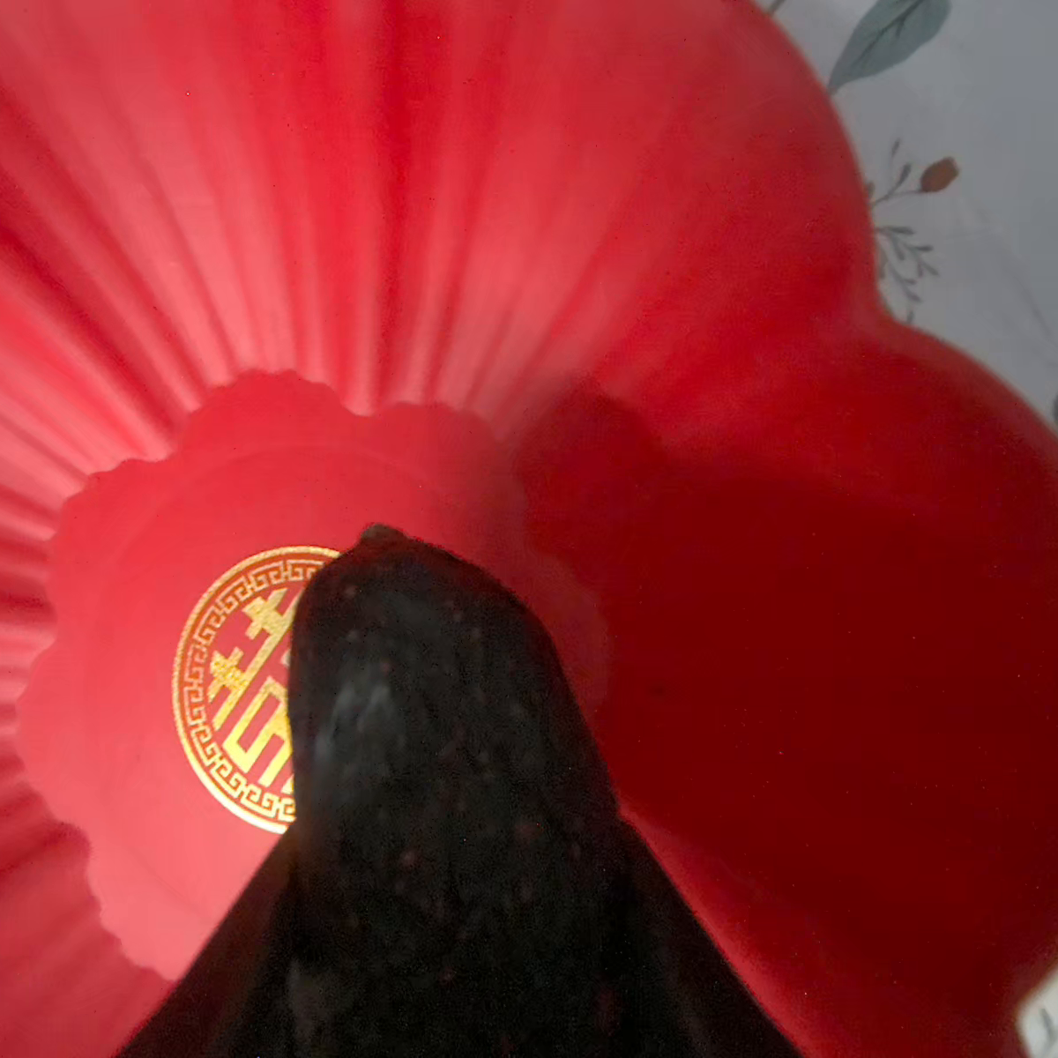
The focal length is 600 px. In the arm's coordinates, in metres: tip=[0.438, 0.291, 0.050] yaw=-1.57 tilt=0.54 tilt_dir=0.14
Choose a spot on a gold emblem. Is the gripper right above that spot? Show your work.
Gold emblem: pixel (236, 685)
Spot straight below the gripper: (458, 854)
Offset right in the image ≈ -0.053 m
Offset up in the image ≈ 0.017 m
Image right, in the arm's axes = (cos(yaw), sin(yaw)) = (cos(-1.57), sin(-1.57)) = (0.001, -1.000)
Image up, in the arm's axes = (-sin(yaw), cos(yaw)) = (1.000, 0.001)
Move = offset right × image right + offset up × image up = -0.053 × (0.001, -1.000) + 0.017 × (1.000, 0.001) = (0.017, 0.053) m
New position = tip + move = (0.438, 0.291) + (0.017, 0.053) = (0.455, 0.344) m
Length of the move = √(0.017² + 0.053²) = 0.056 m
Lined up (within 0.02 m)? 0.056 ≥ 0.02, so no
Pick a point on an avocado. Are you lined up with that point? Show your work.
Avocado: pixel (435, 733)
Spot straight below the gripper: (458, 854)
Offset right in the image ≈ 0.000 m
Offset up in the image ≈ 0.025 m
Image right, in the arm's axes = (cos(yaw), sin(yaw)) = (cos(-1.57), sin(-1.57)) = (0.001, -1.000)
Image up, in the arm's axes = (-sin(yaw), cos(yaw)) = (1.000, 0.001)
Move = offset right × image right + offset up × image up = 0.000 × (0.001, -1.000) + 0.025 × (1.000, 0.001) = (0.025, 0.000) m
New position = tip + move = (0.438, 0.291) + (0.025, 0.000) = (0.463, 0.291) m
Length of the move = √(0.025² + 0.000²) = 0.025 m
Lined up (within 0.02 m)? 0.025 ≥ 0.02, so no
